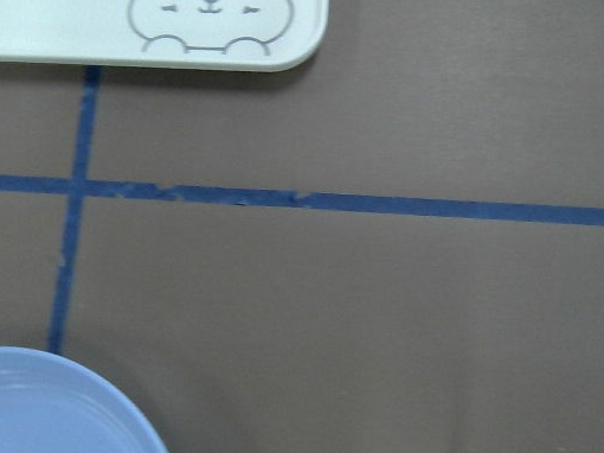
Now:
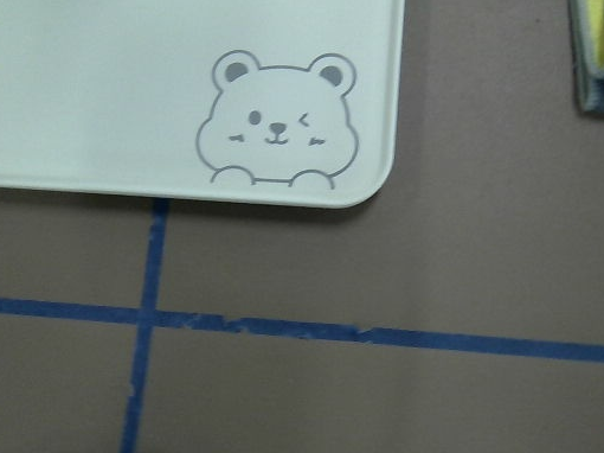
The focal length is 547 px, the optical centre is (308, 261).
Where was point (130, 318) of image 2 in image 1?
[61, 188]
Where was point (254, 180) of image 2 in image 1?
[187, 49]
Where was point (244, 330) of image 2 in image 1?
[178, 197]
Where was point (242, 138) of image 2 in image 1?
[174, 8]
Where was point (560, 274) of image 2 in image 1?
[497, 135]
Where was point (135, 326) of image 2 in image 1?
[65, 196]
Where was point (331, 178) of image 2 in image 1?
[265, 45]
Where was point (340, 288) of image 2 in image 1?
[276, 154]
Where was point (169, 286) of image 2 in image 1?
[101, 156]
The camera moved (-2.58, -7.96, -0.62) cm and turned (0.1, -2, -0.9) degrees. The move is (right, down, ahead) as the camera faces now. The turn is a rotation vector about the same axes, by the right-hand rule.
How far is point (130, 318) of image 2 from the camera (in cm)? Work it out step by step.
Match in image 1: (61, 188)
Lens distortion: small
With the camera's turn undone = (61, 188) rotated by (-0.1, 2, 0.9) degrees = (85, 186)
Shift in y = 186 - 318 = -132 px
Pixels from centre = 186 - 261 = -75 px
Depth = (focal length · move down - pixels from centre · move ahead) / shift = (547 · (-7.96) - (-75) · (-0.62)) / (-132) = (-4354.12 - 46.5) / (-132) = -4400.62 / (-132) = 33.3 cm
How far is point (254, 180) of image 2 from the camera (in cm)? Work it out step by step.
Match in image 1: (187, 49)
Lens distortion: small
With the camera's turn undone = (187, 49) rotated by (-0.1, 2, 0.9) degrees = (210, 50)
Shift in y = 50 - 180 = -130 px
Pixels from centre = 50 - 261 = -211 px
Depth = (focal length · move down - pixels from centre · move ahead) / shift = (547 · (-7.96) - (-211) · (-0.62)) / (-130) = (-4354.12 - 130.82) / (-130) = -4484.94 / (-130) = 34.5 cm
